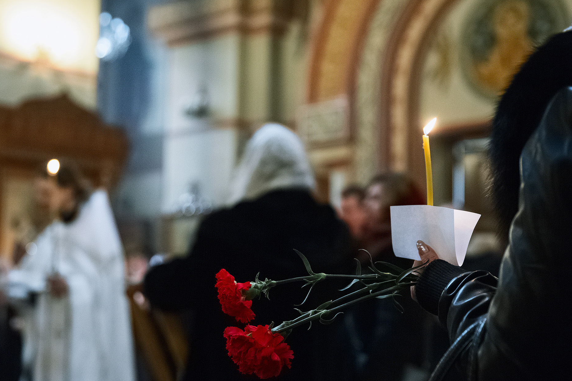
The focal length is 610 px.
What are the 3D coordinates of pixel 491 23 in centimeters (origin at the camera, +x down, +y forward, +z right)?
(-166, 608, 205)

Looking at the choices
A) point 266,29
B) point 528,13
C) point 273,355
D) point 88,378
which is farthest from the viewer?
point 266,29

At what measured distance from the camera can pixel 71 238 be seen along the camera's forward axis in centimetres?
348

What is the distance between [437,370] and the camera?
880 mm

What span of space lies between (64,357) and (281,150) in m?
1.84

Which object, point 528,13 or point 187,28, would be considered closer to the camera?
point 528,13

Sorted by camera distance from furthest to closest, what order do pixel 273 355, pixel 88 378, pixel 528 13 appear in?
pixel 528 13 → pixel 88 378 → pixel 273 355

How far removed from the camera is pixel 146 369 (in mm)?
4533

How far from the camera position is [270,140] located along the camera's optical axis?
2390 millimetres

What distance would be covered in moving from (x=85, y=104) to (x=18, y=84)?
1066mm

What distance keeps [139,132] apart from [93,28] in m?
1.83

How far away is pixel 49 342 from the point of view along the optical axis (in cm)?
333

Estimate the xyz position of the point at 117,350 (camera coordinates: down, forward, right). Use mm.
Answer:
(914, 3504, -961)

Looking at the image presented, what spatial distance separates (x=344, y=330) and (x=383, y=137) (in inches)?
162

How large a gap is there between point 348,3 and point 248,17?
1.39 metres

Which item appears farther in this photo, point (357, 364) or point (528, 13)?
point (528, 13)

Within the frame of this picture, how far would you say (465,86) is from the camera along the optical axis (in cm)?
629

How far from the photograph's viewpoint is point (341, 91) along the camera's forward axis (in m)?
6.74

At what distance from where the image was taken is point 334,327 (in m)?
2.28

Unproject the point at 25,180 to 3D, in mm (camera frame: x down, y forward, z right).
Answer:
(-142, 8974, -3803)

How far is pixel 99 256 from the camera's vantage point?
3.55 m

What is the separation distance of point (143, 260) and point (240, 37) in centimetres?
301
